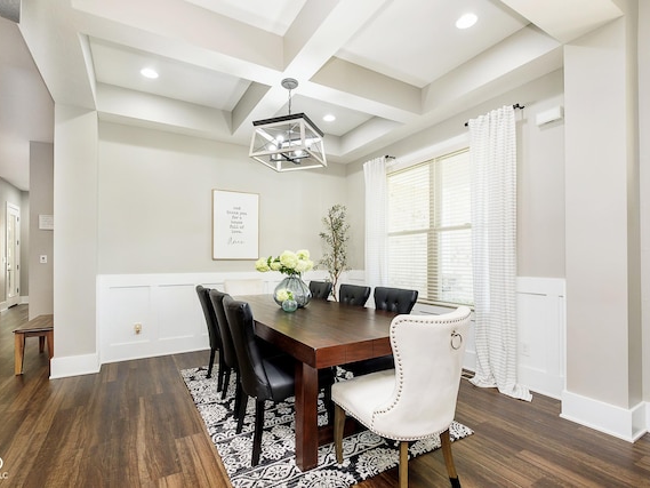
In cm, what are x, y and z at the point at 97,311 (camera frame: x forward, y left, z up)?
(366, 245, -73)

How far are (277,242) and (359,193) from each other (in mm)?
1513

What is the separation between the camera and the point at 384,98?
353 centimetres

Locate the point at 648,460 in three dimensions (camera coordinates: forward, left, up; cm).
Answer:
(201, -188, -125)

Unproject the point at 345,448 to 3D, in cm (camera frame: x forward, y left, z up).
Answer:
(210, -13, -125)

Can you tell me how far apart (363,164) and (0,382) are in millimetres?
4815

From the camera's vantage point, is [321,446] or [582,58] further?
[582,58]

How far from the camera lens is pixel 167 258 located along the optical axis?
4.21m

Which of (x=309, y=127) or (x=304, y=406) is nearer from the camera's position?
(x=304, y=406)

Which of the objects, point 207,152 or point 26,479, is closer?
point 26,479

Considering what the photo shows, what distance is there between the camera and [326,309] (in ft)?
9.66

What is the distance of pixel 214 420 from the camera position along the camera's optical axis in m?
2.46

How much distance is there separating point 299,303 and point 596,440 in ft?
7.30

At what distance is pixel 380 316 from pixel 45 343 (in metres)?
4.42

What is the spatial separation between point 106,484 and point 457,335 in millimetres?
1942

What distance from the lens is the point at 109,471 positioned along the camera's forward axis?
1.87 m

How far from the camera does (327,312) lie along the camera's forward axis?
2.76m

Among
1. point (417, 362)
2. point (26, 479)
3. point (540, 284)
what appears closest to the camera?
point (417, 362)

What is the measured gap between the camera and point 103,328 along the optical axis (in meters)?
3.83

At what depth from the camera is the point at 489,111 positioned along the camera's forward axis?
3440 millimetres

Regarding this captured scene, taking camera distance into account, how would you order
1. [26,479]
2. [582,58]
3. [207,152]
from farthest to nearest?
1. [207,152]
2. [582,58]
3. [26,479]

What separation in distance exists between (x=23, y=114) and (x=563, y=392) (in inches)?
249

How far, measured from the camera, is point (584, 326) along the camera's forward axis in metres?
2.49
